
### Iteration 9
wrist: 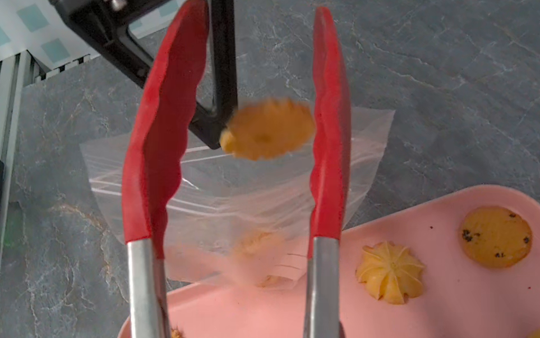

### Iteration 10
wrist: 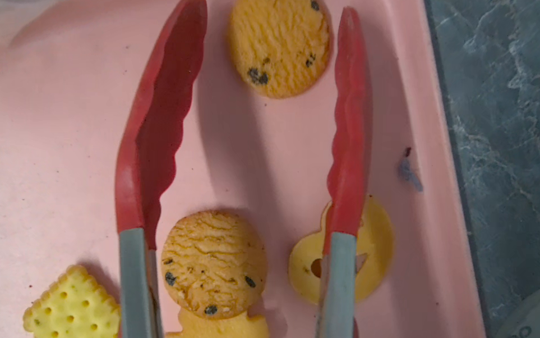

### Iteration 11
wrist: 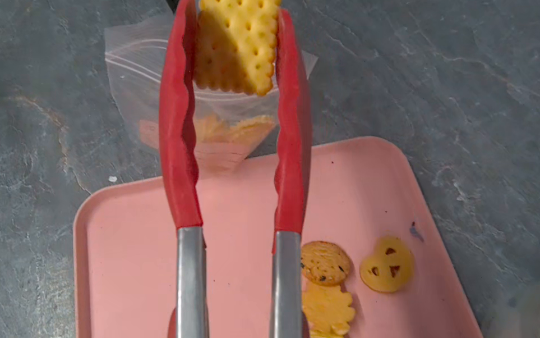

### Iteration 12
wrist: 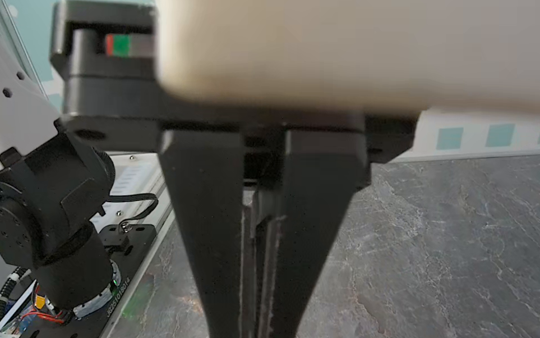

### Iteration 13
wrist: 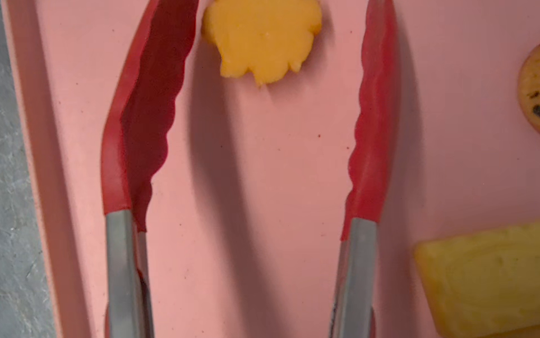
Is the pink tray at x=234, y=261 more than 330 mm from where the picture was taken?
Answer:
No
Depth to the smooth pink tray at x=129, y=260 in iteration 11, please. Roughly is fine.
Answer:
310 mm
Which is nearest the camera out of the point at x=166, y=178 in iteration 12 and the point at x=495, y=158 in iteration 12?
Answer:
The point at x=166, y=178 in iteration 12
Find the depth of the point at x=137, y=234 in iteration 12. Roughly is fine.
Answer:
409 mm
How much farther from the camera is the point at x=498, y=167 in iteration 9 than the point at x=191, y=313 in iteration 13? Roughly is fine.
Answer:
157 mm
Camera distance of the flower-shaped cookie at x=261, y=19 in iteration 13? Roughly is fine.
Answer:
150 mm
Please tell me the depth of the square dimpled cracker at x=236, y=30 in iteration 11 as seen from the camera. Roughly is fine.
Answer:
123 mm
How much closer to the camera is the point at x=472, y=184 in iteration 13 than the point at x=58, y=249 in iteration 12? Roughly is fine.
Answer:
131 mm
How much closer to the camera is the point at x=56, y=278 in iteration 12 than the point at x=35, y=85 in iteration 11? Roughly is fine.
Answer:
112 mm
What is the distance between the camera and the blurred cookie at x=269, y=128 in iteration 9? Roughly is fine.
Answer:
182 mm
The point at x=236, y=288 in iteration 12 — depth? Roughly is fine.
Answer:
93 mm
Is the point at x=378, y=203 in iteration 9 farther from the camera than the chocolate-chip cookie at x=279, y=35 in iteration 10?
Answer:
Yes
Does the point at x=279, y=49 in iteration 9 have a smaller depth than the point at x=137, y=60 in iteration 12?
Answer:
No
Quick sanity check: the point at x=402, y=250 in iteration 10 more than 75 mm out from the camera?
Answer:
Yes
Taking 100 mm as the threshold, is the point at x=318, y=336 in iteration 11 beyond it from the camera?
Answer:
Yes
